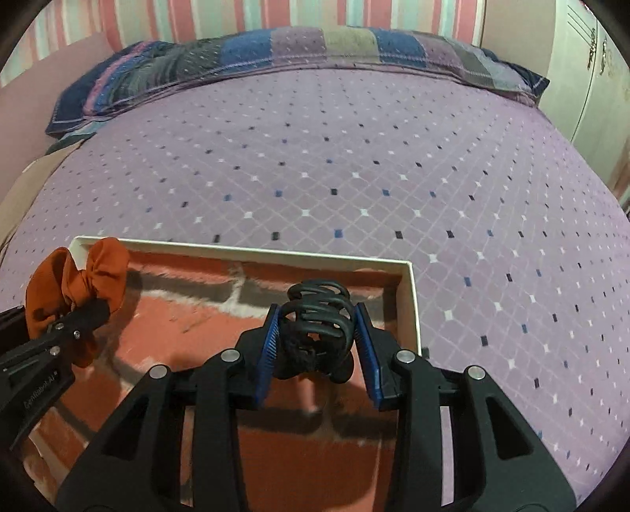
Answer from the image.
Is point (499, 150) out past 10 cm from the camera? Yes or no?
Yes
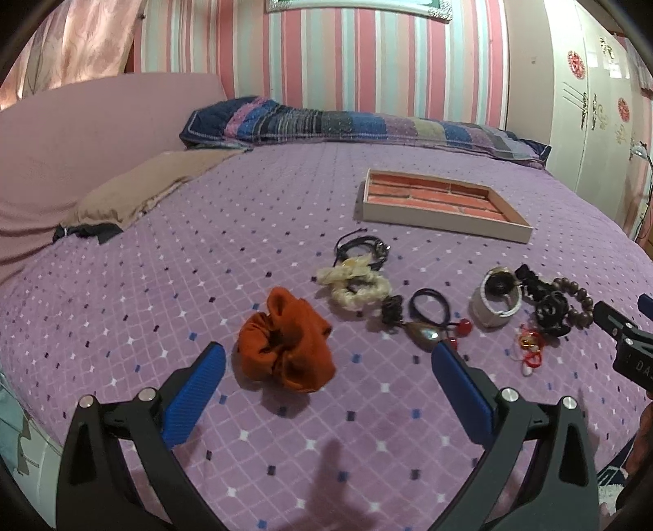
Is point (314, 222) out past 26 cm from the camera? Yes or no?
Yes
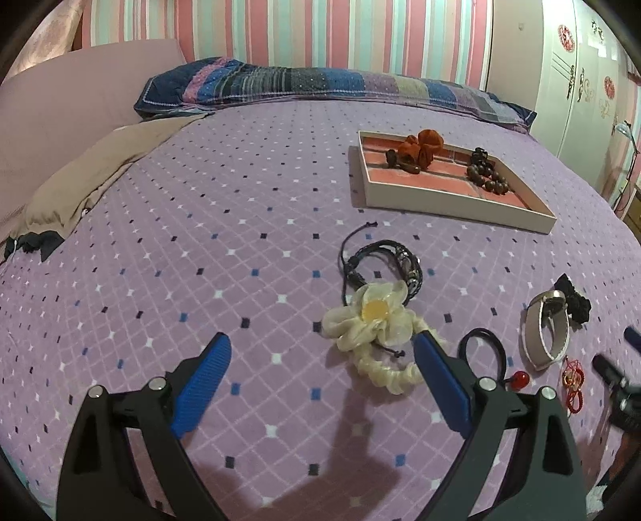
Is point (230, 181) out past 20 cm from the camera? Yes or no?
Yes
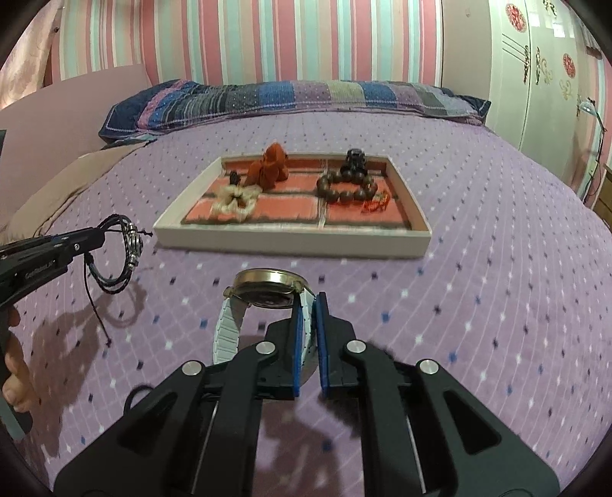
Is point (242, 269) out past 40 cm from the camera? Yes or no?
No
